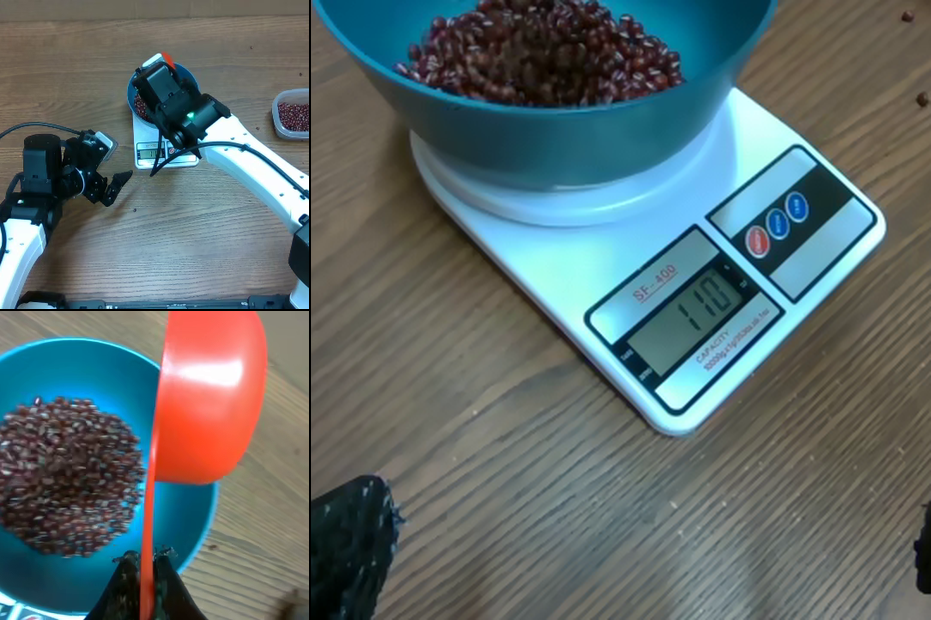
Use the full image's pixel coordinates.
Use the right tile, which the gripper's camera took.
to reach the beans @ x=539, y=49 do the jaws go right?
Nope.

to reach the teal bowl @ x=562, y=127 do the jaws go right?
Nope.

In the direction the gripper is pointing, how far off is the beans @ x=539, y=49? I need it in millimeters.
198 mm.

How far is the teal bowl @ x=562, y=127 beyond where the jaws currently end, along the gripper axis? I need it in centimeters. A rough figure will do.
11 cm.

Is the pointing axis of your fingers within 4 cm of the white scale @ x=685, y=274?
Yep.

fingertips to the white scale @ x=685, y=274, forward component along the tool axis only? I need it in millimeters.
150 mm.

